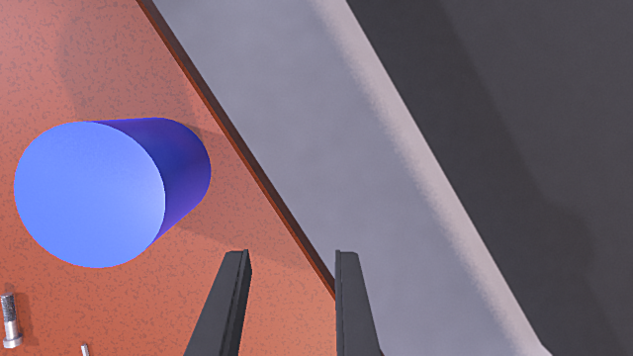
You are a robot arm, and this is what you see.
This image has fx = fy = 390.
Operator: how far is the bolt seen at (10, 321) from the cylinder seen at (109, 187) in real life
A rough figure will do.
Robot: 6 inches
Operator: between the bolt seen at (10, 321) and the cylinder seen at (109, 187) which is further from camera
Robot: The bolt
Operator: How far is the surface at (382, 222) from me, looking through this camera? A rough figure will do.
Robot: 45 inches
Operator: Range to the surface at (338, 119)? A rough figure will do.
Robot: 42 inches
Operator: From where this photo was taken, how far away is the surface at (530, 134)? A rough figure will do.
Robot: 20 inches
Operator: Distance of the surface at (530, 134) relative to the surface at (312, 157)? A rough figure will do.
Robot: 26 inches
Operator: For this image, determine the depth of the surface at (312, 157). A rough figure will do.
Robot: 43 inches
